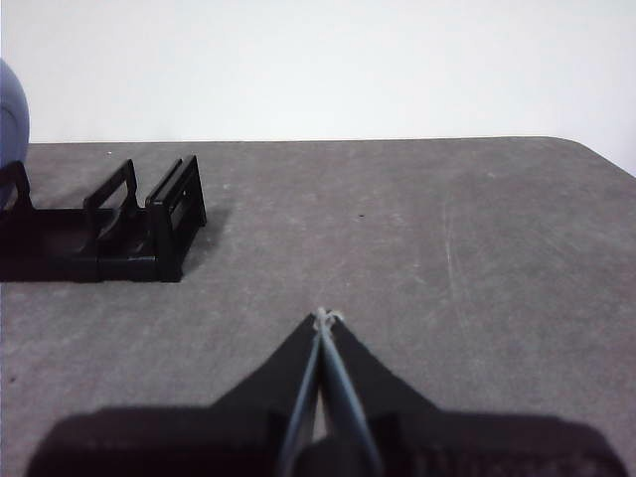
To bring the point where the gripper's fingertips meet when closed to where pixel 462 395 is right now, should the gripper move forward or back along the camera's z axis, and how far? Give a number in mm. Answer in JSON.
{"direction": "forward", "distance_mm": 154}

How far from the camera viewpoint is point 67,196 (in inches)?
22.13

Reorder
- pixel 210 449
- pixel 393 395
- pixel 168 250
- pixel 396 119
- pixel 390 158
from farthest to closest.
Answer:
pixel 396 119, pixel 390 158, pixel 168 250, pixel 393 395, pixel 210 449

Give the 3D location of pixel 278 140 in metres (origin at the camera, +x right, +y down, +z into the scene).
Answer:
(-0.079, -0.162, 0.752)

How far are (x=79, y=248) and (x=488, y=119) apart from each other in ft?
2.03

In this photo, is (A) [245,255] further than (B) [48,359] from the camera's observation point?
Yes

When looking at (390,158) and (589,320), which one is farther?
(390,158)

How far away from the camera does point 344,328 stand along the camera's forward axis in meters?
0.12

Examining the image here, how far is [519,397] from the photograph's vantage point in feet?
0.94

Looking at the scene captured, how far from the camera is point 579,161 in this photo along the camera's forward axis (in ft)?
2.14

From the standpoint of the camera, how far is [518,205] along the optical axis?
20.77 inches

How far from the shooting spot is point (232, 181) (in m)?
0.60

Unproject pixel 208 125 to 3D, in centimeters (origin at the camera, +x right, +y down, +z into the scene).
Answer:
(-19.4, -18.4, 74.0)

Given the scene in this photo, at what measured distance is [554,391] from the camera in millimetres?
290

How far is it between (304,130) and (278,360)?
678mm

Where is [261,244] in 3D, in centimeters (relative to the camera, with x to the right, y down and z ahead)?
(-6.5, 0.8, 45.6)

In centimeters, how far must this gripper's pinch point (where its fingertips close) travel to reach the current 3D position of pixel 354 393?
4.9

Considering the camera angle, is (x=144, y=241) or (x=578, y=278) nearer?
(x=578, y=278)

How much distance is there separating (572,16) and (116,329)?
28.53 inches

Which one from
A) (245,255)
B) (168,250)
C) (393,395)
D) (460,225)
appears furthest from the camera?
(460,225)

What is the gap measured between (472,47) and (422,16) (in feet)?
0.29

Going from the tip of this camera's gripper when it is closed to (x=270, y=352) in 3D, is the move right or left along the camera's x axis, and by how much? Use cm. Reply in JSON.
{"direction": "left", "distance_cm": 4.0}

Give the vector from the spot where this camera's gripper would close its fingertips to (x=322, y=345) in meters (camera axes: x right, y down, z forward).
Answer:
(-0.001, 0.001, -0.022)

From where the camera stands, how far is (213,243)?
45.7 centimetres

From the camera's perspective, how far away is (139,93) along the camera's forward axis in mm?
715

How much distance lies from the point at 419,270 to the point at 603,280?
6.23 inches

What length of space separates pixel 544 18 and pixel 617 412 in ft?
1.94
